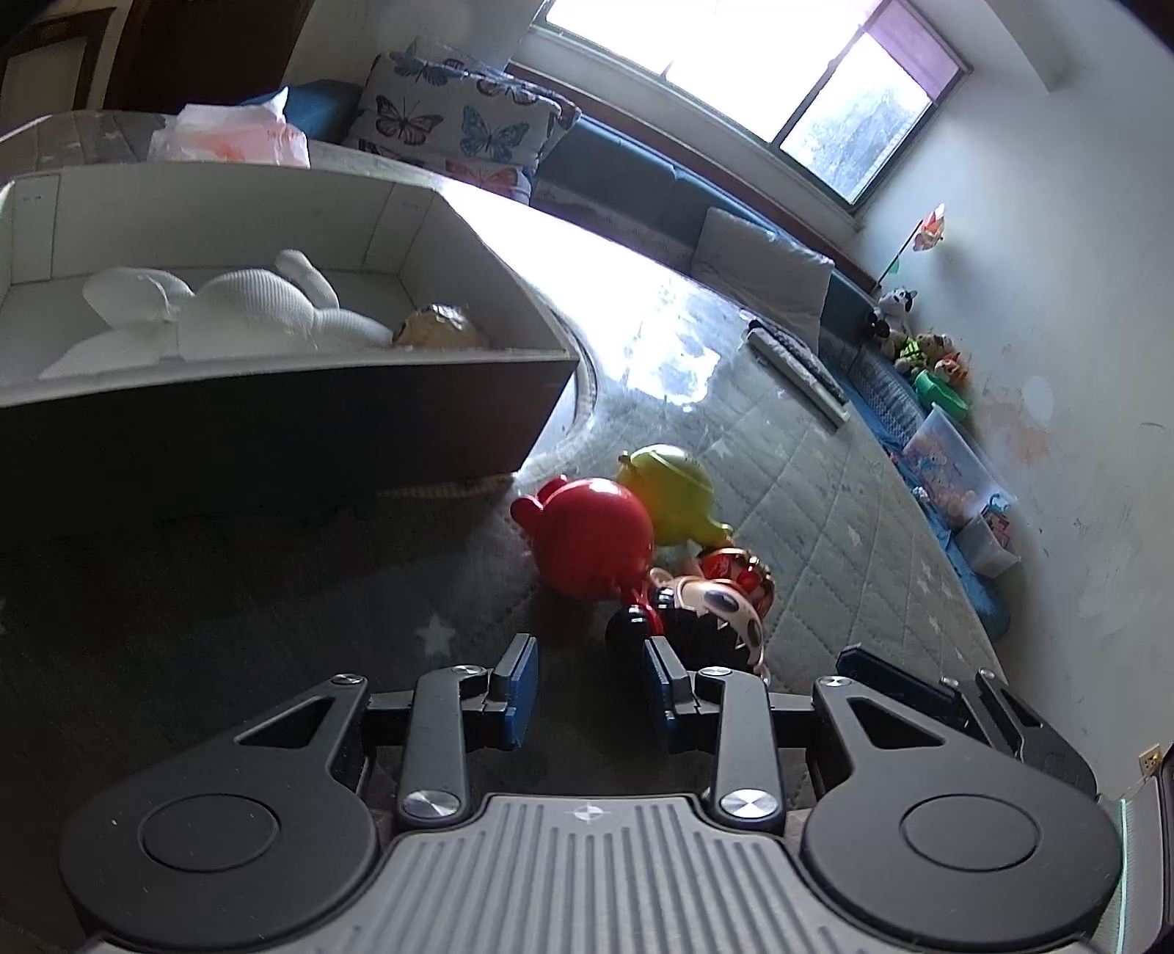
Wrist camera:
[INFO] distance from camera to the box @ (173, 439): 12.5 centimeters
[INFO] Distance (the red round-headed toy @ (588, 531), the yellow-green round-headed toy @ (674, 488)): 6.1 centimeters
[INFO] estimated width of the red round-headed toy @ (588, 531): 4.8 centimeters
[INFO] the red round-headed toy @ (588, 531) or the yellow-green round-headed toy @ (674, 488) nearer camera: The red round-headed toy
